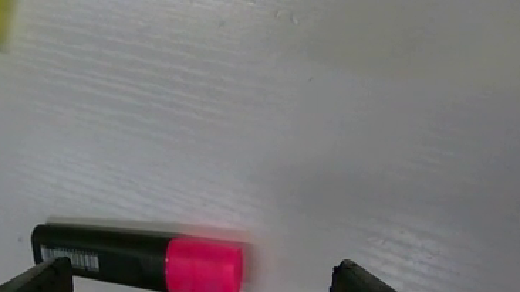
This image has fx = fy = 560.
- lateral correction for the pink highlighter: Left
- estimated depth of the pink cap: 247 millimeters
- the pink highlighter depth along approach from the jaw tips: 57 millimeters
